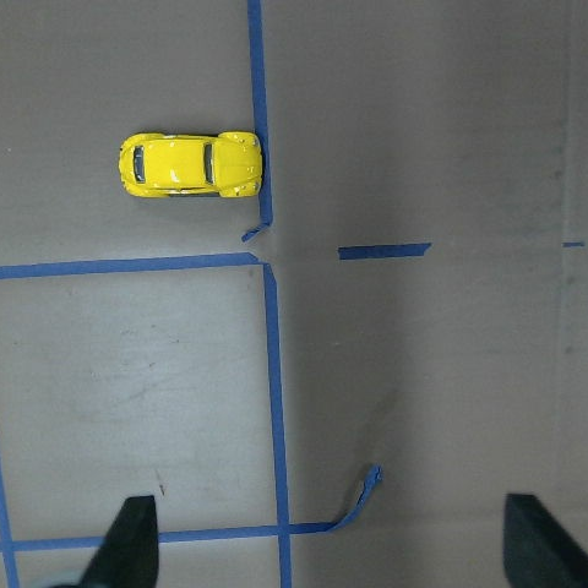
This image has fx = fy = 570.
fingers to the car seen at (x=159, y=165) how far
Distance is 30.9 cm.
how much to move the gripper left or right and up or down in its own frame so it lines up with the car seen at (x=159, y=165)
The gripper should go 10.6 cm left and 12.5 cm up.
